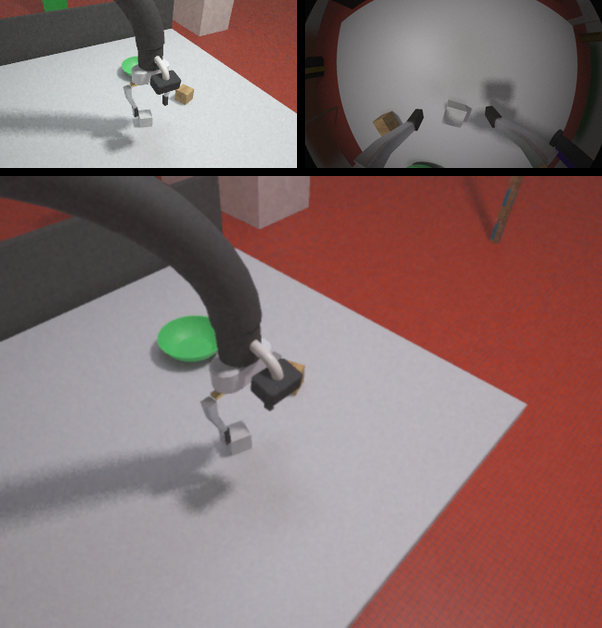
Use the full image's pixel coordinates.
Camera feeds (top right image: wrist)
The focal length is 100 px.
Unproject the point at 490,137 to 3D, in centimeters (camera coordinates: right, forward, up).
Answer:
(8.8, 20.3, -13.0)

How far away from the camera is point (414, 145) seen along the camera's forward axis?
207mm

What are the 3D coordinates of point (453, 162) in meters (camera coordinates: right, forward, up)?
(0.000, 0.218, -0.218)

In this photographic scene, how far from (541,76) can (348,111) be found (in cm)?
59.2

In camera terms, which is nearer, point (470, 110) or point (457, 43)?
point (457, 43)

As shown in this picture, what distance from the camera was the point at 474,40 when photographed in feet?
0.549

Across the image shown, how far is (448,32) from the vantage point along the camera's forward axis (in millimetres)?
164

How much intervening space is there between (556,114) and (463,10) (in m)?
0.425

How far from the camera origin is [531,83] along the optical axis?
0.594 feet

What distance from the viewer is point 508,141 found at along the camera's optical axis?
0.681ft

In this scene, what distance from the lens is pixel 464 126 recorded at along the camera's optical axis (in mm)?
196

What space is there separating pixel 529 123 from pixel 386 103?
0.364 m

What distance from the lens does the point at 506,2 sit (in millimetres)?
149

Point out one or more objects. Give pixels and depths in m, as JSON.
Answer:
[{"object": "cube", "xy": [386, 123], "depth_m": 0.155}, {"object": "block", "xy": [454, 114], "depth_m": 0.155}]

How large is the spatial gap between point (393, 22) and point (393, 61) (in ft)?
0.298

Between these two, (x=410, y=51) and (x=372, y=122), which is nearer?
(x=410, y=51)

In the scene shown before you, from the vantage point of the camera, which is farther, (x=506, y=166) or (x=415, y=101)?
(x=506, y=166)

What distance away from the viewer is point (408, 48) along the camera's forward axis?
169 mm
